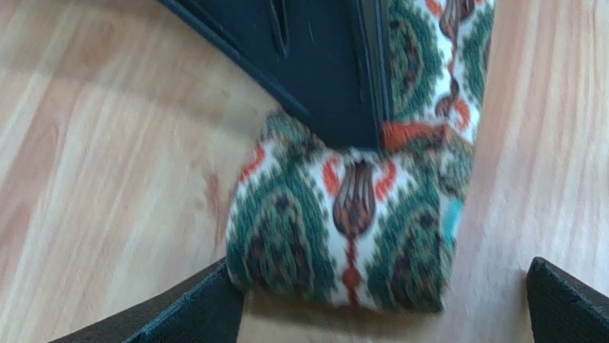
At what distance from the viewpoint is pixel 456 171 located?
12.3 cm

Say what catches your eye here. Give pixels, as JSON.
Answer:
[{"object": "rolled tie", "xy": [349, 226]}]

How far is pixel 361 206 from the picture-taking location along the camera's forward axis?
0.400 feet

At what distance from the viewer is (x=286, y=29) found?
133 millimetres

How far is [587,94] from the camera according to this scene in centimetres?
16.1

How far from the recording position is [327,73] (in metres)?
0.131

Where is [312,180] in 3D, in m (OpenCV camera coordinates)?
(0.002, 0.002, 0.127)

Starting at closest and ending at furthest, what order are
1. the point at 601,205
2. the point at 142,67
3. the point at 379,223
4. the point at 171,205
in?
1. the point at 379,223
2. the point at 601,205
3. the point at 171,205
4. the point at 142,67

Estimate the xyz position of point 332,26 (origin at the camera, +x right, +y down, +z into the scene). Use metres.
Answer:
(0.007, -0.035, 0.128)

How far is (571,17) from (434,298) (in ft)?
0.383

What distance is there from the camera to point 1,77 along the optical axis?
19.7cm

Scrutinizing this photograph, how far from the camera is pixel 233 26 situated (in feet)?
0.455

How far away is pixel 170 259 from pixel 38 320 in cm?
4.1

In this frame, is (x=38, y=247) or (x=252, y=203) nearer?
(x=252, y=203)

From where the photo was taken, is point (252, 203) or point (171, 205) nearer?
point (252, 203)

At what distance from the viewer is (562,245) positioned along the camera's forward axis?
0.144m

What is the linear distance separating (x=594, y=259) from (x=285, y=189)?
0.304 feet

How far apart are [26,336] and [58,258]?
2.4cm
